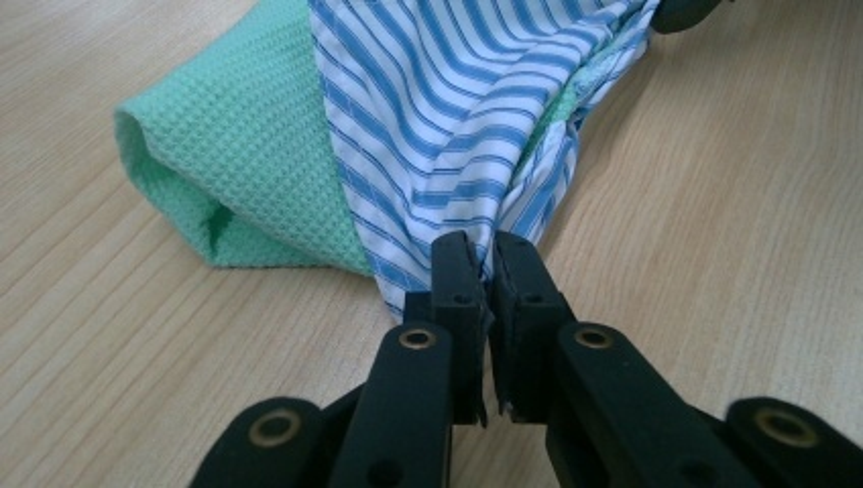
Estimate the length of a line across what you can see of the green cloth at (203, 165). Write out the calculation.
Actual span: about 5.4 cm
Opposite edges: (132, 183), (328, 136)
Apparent span = sqrt((328 - 132)^2 + (183 - 136)^2) = 202 px
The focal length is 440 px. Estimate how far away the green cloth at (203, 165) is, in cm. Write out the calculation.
Depth = focal length * actual span / apparent span = 440 * 5.4 / 202 = 11.8 cm
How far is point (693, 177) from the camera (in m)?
0.141
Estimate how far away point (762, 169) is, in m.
0.141
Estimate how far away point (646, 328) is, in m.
0.119
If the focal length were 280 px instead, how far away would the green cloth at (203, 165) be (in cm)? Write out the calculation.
Depth = focal length * actual span / apparent span = 280 * 5.4 / 202 = 7.5 cm
